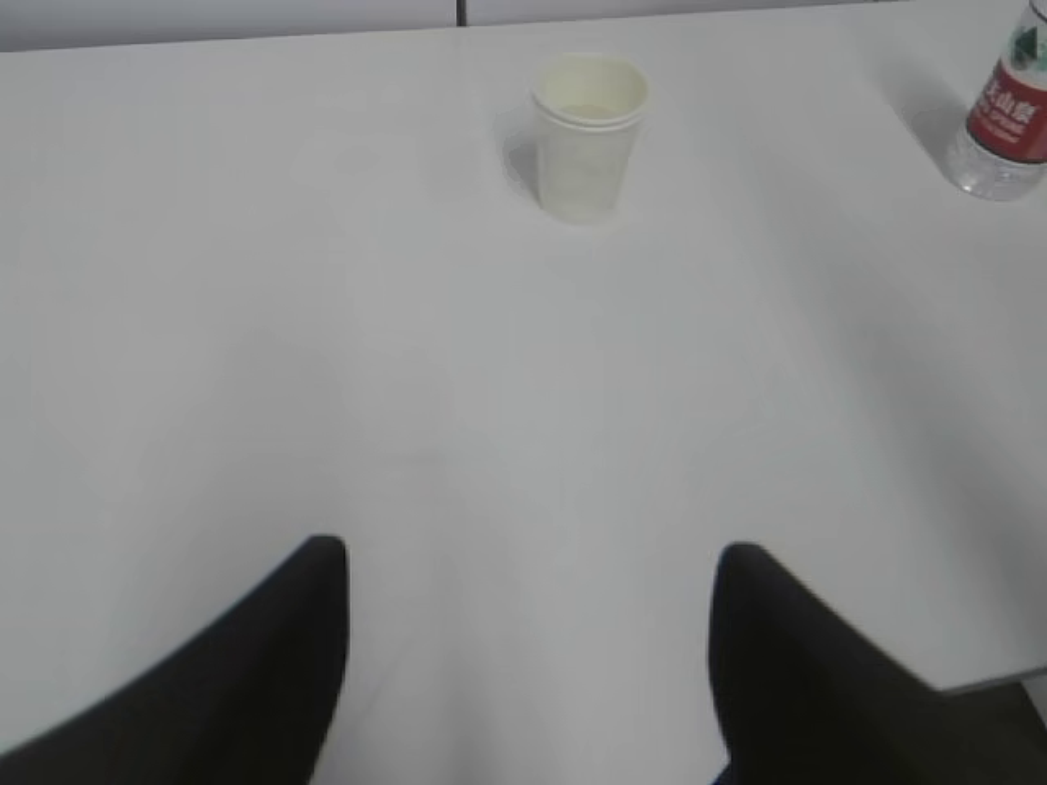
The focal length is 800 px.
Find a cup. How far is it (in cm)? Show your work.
Position in the image: (591, 97)
Endpoints: (564, 219), (597, 54)
Apparent span = sqrt((597 - 564)^2 + (219 - 54)^2) = 168 px
Real span ≈ 10.2 cm
Distance from the camera = focal length * real span / apparent span = 800 * 10.2 / 168 = 48.6 cm
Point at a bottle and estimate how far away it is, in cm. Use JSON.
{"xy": [998, 154], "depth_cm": 54.1}
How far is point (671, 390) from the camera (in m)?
0.449
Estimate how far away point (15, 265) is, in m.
0.486
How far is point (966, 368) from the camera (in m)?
0.462
